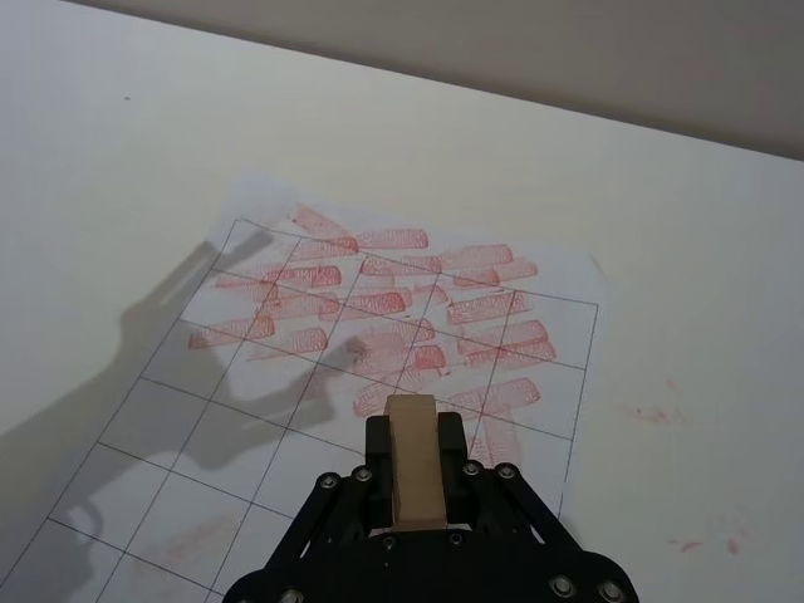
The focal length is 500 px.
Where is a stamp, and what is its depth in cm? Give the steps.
Pixel: (413, 484)
Opposite edges: (393, 463), (439, 460)
Size in the image = sqrt((439 - 393)^2 + (463 - 460)^2) = 46 px
True size ≈ 1.4 cm
Distance = focal length * true size / size in the image = 500 * 1.4 / 46 = 15.2 cm
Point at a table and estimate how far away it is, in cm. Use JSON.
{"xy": [704, 226], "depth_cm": 24.8}
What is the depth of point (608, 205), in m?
0.261
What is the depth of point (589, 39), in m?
0.274
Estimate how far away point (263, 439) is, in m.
0.226
